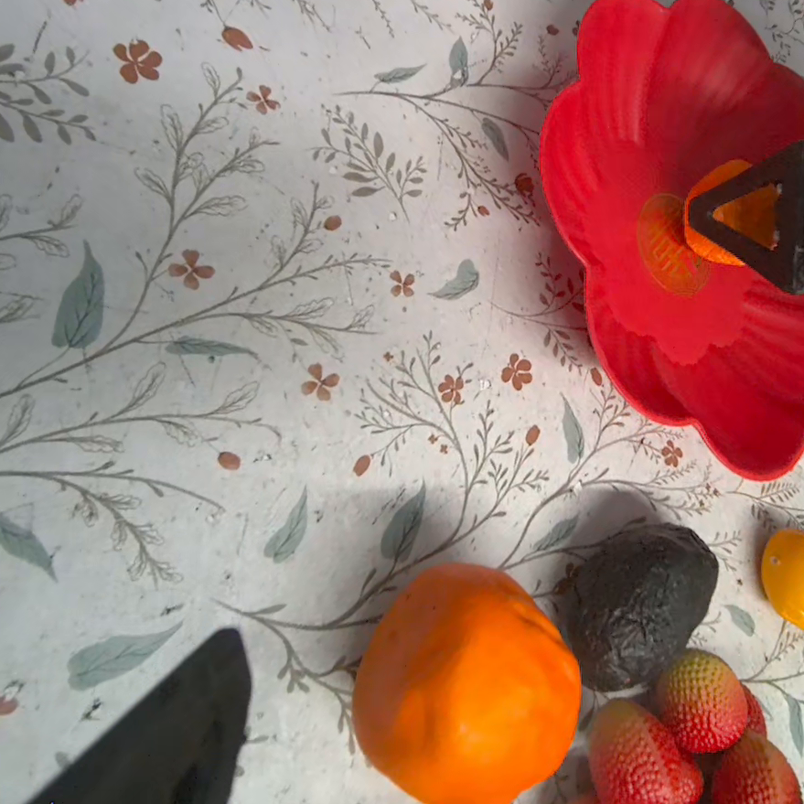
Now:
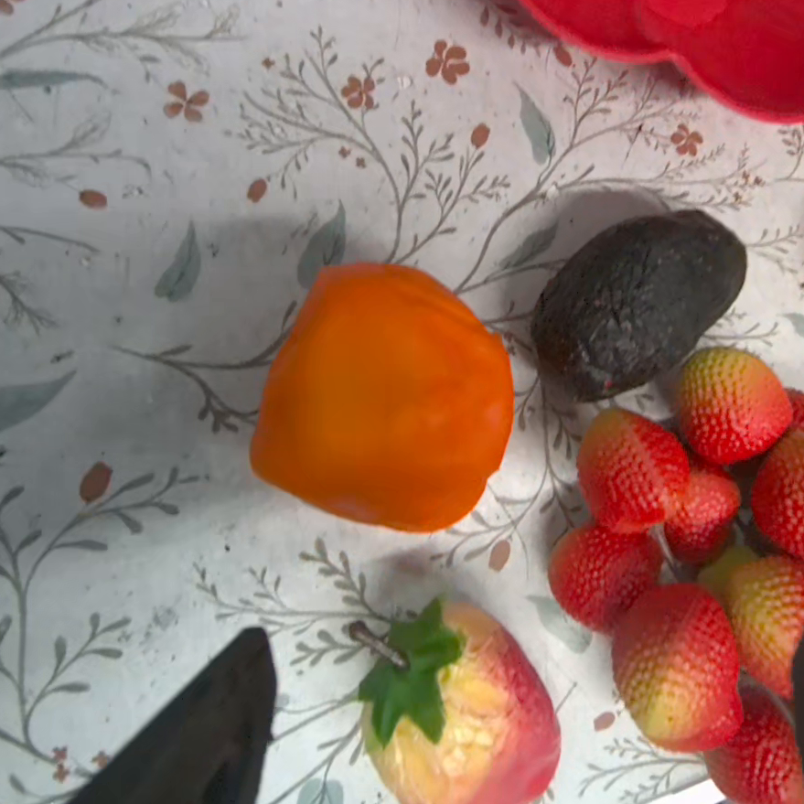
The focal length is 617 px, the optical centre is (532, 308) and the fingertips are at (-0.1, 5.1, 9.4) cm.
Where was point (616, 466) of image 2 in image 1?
[634, 762]
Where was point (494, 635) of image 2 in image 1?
out of view
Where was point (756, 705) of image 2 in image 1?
out of view
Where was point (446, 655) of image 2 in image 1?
out of view
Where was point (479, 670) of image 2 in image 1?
out of view
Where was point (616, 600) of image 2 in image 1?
out of view
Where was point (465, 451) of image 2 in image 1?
[544, 756]
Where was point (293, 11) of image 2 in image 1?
[413, 316]
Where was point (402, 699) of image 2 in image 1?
out of view
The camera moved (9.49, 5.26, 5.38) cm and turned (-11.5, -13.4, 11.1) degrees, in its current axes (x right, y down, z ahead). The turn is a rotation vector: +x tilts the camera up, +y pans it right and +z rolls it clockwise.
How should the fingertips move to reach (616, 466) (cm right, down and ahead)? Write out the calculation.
In image 1: (634, 762)
Lens distortion: small
Corrected for the turn = (634, 762) rotated by (11.5, 13.4, -11.1) degrees = (843, 582)
Parallax in x = 843 − 616 = 227 px
Pixels from centre = 843 − 532 = 311 px
Depth = (focal length × move right − pixels from centre × move ahead) / parallax = (617 × 9.49 − 311 × 5.38) / 227 = (5855.33 − 1673.18) / 227 = 4182.15 / 227 = 18.4 cm
Right of the camera ≈ 2.5 cm
Down from the camera ≈ 4.4 cm
Offset = (right, down, depth) − fingertips = (2.5, 4.4, 18.4) − (-0.1, 5.1, 9.4) = (2.6, -0.7, 9.0) cm
Between the fingers? no
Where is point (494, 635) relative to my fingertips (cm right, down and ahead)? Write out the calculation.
In image 1: out of view, so can't triangulate
Estimated depth ≈ 18.5 cm
Right of the camera ≈ -1.1 cm
Down from the camera ≈ 9.2 cm
Offset = (right, down, depth) − fingertips = (-1.1, 9.2, 18.5) − (-0.1, 5.1, 9.4) = (-1.0, 4.1, 9.1) cm
Between the fingers? no
